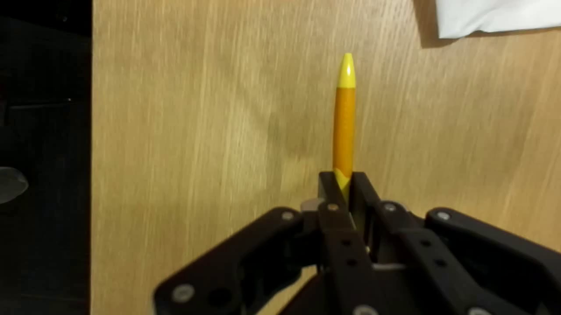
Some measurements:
* **depth of the spot at (40, 253) (inches):** 41.8
* **true distance the spot at (359, 228) to the spot at (510, 15) (inches):** 8.0
* **measured depth of the spot at (510, 15) (inches):** 9.0
* **estimated 3D distance, the spot at (115, 192) to the spot at (431, 33) (inches):** 10.6
* **range to the spot at (115, 192) (inches):** 10.0
* **the spot at (431, 33) distance from lens (inches):** 9.3
